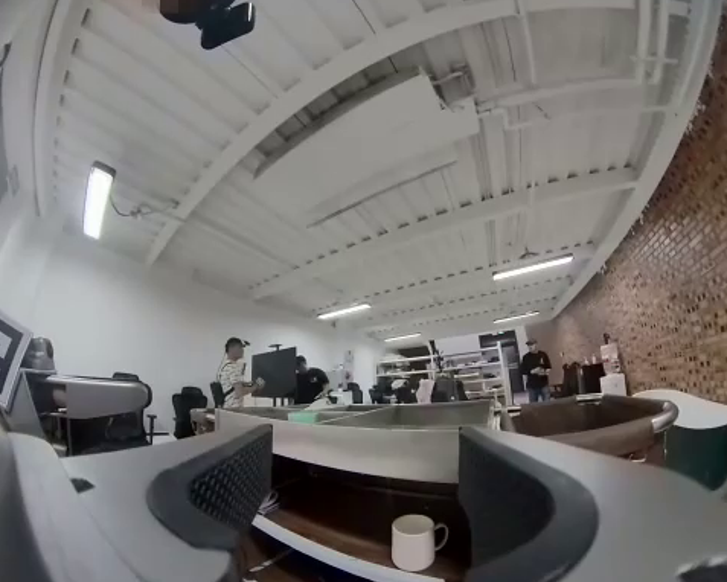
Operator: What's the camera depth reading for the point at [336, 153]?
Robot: 1.46 metres
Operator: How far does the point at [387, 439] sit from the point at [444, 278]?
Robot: 4.25 metres
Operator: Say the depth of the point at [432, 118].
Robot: 1.21 metres
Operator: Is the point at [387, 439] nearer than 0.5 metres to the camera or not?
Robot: yes
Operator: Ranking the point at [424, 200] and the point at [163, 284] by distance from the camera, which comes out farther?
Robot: the point at [163, 284]
